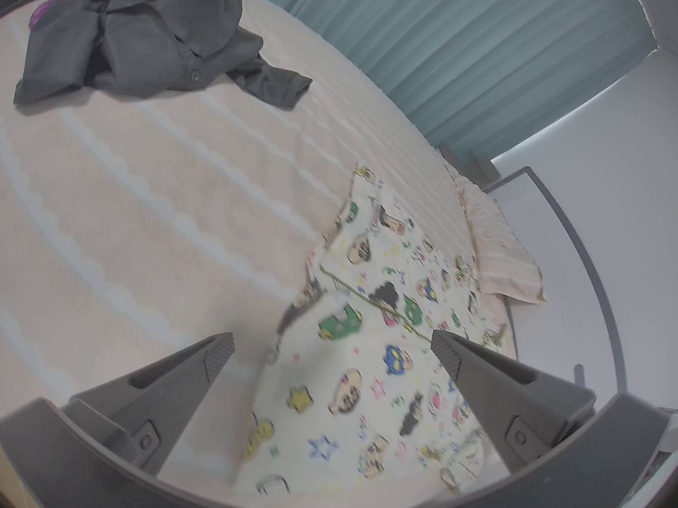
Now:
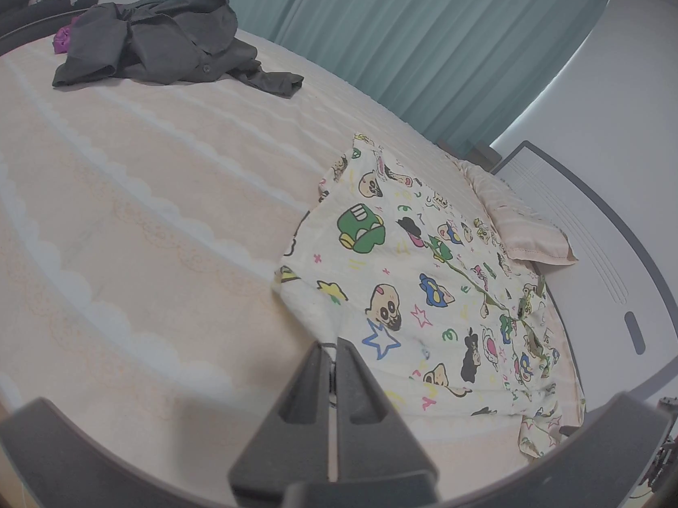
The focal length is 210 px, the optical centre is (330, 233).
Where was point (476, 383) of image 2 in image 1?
[412, 436]
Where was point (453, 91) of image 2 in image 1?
[468, 99]
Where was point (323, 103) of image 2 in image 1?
[329, 113]
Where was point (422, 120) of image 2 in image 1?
[430, 120]
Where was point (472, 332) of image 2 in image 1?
[419, 395]
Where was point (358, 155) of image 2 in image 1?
[354, 215]
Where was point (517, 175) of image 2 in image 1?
[510, 199]
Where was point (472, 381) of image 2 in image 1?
[409, 434]
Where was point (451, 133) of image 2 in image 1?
[456, 139]
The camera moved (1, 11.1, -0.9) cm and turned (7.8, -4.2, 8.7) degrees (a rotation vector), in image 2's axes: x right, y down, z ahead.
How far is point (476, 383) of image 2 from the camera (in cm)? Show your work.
In image 1: (412, 436)
Lens distortion: too large to triangulate
Depth by eye: about 14.5 cm
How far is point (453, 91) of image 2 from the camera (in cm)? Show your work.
In image 1: (468, 99)
Lens distortion: too large to triangulate
Depth by eye: about 115.3 cm
